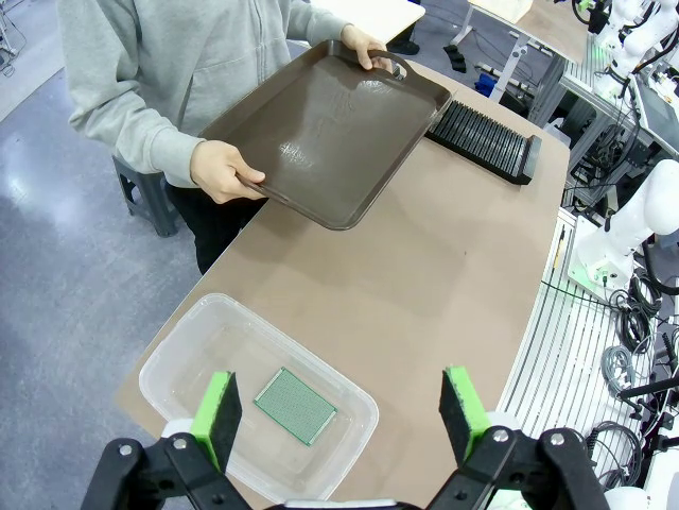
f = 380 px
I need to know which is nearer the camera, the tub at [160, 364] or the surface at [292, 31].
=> tub at [160, 364]
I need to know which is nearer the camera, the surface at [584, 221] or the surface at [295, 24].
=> surface at [295, 24]
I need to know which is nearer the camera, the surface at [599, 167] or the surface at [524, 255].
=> surface at [524, 255]
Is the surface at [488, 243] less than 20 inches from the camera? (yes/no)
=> No
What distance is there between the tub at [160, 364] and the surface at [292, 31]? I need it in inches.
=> 28.0
